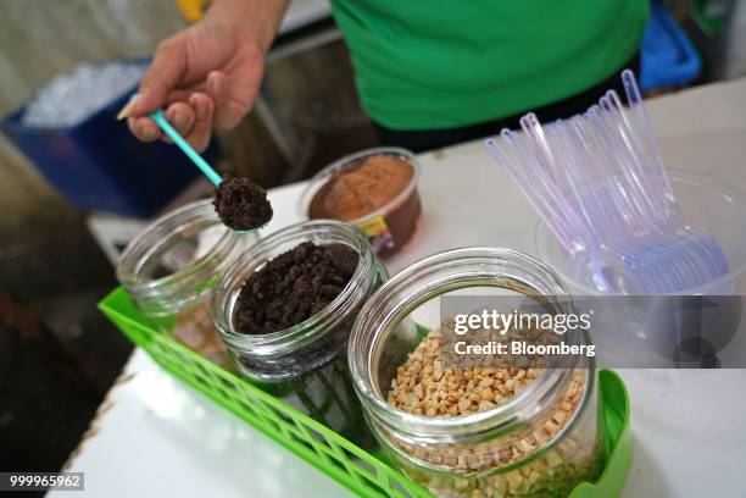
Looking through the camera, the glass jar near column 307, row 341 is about 0.324 m away.
